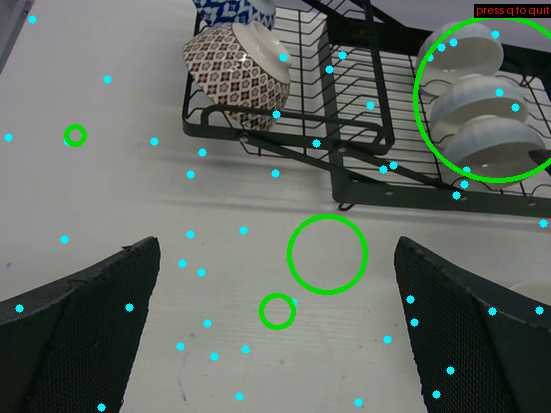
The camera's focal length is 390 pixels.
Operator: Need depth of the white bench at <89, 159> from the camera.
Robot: That's 0.460 m.
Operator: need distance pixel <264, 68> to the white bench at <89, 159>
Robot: Just about 0.246 m.
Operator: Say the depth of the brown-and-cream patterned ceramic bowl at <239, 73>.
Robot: Estimated at 0.339 m.
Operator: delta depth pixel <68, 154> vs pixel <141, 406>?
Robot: Pixel <68, 154> is farther by 0.103 m.
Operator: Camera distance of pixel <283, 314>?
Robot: I'd estimate 0.412 m.
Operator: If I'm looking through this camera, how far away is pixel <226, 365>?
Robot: Around 0.382 m.
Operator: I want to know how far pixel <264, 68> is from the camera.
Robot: I'd estimate 0.345 m.
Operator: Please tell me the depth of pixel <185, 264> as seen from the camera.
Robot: 0.421 m from the camera.
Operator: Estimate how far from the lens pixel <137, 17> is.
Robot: The depth is 0.577 m.
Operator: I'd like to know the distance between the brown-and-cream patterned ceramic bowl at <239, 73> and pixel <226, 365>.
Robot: I'd say 0.275 m.
